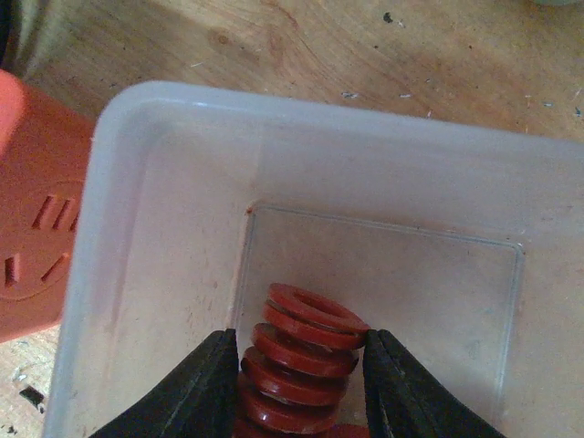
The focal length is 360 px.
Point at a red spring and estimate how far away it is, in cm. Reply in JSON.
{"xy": [298, 364], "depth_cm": 8.2}
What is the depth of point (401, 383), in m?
0.063
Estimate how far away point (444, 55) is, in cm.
11.7
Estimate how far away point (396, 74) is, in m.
0.117
